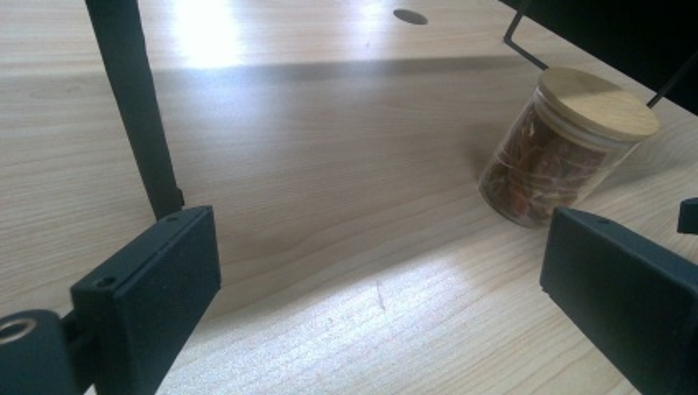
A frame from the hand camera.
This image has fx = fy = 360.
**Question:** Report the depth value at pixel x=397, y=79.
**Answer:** Roughly 32.8cm

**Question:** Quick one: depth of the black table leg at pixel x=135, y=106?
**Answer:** Roughly 11.9cm

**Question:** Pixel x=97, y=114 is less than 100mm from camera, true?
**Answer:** No

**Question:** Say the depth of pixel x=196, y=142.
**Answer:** Roughly 21.7cm

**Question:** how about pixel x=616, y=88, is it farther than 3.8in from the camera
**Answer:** Yes

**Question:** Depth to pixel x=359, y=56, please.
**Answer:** Roughly 34.6cm

